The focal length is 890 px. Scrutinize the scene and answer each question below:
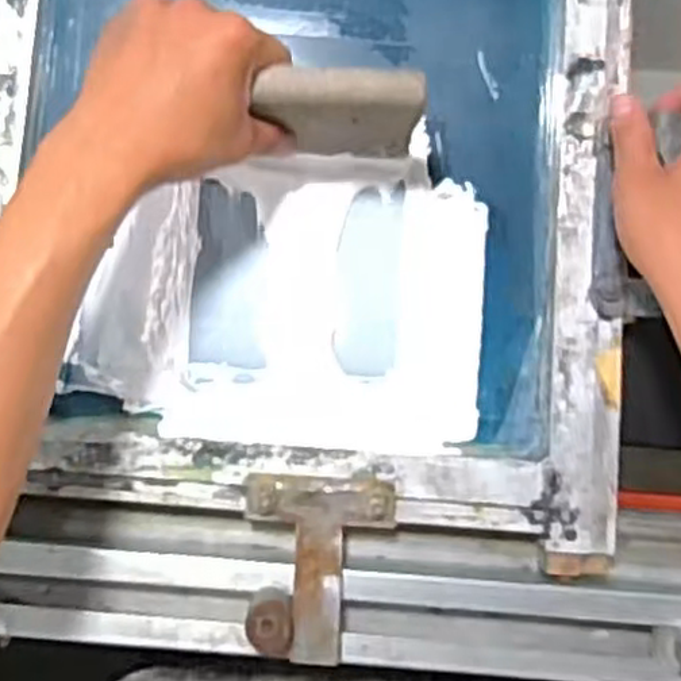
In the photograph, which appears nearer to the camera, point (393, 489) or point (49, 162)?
point (49, 162)

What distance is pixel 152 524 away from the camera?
0.546 metres

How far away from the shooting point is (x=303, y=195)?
1.762ft

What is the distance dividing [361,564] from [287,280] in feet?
0.552

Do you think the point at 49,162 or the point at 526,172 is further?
the point at 526,172

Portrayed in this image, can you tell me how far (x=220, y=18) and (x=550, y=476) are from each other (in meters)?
0.310

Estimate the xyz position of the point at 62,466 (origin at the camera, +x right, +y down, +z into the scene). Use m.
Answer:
(-0.158, 0.069, 0.517)

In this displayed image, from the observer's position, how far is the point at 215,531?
1.787ft

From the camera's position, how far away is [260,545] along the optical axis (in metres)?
0.545

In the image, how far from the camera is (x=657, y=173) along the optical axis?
1.488ft

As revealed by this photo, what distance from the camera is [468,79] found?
1.759 feet

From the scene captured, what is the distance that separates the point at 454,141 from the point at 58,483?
0.306 meters

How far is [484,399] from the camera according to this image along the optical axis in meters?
0.546

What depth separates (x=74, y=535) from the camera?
54.7cm

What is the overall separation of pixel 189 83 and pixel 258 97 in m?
0.047

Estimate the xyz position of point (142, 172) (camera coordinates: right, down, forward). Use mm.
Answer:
(-86, -73, 375)

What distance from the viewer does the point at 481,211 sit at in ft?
1.772

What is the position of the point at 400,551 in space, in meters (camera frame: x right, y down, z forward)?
(0.034, 0.120, 0.558)

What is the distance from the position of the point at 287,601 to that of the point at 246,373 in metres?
0.125

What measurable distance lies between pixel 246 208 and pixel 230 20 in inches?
6.17
